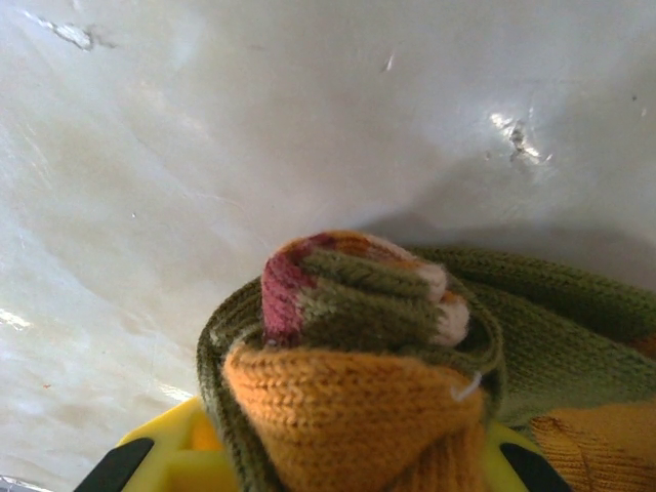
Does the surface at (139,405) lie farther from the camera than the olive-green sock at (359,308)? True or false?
true
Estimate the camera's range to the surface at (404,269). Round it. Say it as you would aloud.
six centimetres
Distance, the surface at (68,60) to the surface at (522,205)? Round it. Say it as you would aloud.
eight centimetres
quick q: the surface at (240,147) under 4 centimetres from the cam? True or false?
false
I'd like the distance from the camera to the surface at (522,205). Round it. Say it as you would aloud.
seven centimetres
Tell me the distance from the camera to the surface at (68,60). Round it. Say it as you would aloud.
six centimetres
